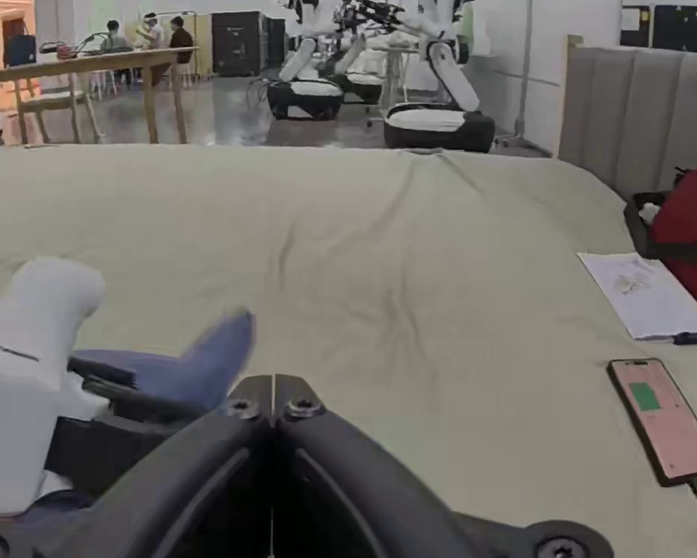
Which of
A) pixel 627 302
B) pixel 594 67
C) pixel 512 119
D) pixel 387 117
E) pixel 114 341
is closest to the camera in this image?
pixel 114 341

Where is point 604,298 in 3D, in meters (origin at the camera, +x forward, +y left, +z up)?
(0.525, -0.351, -0.040)

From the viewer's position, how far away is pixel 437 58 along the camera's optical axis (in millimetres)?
2340

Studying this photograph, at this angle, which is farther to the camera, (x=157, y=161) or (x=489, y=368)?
(x=157, y=161)

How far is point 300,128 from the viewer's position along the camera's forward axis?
3546 millimetres

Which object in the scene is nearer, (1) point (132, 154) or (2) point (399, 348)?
(2) point (399, 348)

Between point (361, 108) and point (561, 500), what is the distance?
15.157 ft

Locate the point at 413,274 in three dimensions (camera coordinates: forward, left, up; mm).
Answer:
(570, -87, 5)

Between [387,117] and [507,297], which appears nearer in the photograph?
[507,297]

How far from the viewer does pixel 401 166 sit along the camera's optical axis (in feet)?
3.366

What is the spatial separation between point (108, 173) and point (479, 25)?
3.338 m

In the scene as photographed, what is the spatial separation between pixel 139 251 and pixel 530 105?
3261 mm

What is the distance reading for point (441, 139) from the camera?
2.419m

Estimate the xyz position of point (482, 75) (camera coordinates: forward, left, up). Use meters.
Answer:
(3.562, -1.323, 1.830)

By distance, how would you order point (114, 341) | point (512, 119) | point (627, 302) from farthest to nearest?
1. point (512, 119)
2. point (627, 302)
3. point (114, 341)

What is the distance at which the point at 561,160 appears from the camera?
1123 millimetres

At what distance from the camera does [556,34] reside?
2.488 m

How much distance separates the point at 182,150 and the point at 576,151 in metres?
1.116

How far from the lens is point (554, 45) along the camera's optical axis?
2549 millimetres

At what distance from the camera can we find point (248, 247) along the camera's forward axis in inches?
23.82

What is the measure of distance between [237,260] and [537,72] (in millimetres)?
3162

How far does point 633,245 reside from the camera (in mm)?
648

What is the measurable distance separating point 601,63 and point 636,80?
155mm
